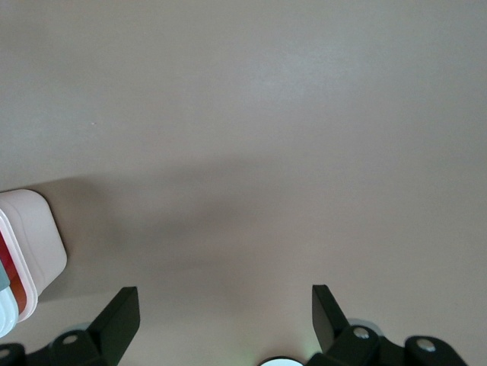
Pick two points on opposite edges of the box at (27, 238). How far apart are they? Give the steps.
Real size: about 19.6 cm
Edge pixels: (13, 190), (43, 290)
Size in pixels = sqrt((43 - 13)^2 + (290 - 190)^2) = 104 px
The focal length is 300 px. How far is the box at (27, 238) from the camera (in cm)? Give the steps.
Distance = focal length * real size / size in pixels = 300 * 19.6 / 104 = 56.5 cm
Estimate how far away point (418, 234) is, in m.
0.59
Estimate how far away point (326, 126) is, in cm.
55.1
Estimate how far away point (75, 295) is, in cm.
65.8
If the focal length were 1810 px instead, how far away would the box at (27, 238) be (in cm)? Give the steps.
Distance = focal length * real size / size in pixels = 1810 * 19.6 / 104 = 341.1 cm
